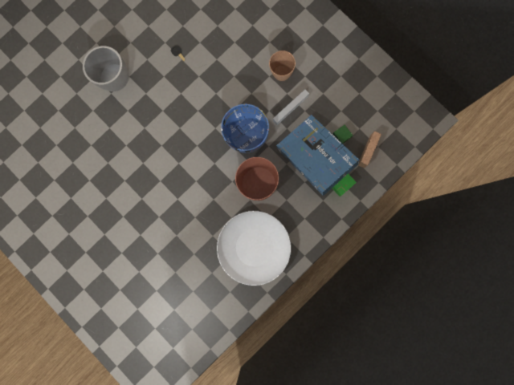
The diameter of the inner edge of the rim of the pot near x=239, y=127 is 10 centimetres.
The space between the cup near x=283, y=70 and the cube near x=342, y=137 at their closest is 16 centimetres.
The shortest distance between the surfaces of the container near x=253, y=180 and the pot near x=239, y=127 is 2 centimetres.
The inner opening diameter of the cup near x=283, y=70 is 6 centimetres.
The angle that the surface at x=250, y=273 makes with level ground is 36°.
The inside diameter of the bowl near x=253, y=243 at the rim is 16 centimetres.
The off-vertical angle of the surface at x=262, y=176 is 90°.
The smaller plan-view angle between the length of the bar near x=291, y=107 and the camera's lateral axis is 43°.
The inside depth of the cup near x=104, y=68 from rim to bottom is 7 centimetres.
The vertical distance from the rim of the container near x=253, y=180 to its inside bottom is 9 centimetres.
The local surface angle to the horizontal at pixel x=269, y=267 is 33°.
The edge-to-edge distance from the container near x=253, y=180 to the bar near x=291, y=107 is 10 centimetres.
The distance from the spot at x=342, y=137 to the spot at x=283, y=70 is 22 centimetres.
